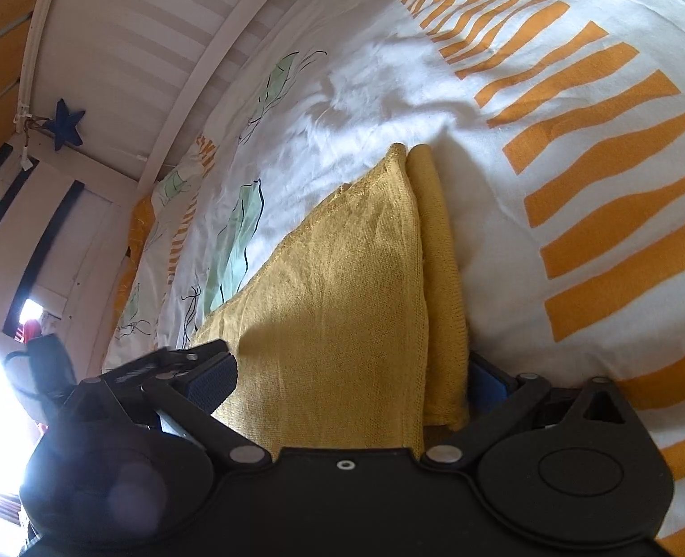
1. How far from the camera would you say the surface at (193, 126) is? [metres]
That's 1.084 metres.
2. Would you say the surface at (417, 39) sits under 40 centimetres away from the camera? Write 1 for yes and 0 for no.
1
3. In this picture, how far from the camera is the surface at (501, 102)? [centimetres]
14.5 centimetres.
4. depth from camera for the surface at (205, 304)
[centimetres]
46.9 centimetres.
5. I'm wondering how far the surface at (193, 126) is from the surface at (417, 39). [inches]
Around 43.5 inches, point to point.
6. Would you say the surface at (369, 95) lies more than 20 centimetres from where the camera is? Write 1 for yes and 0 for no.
1
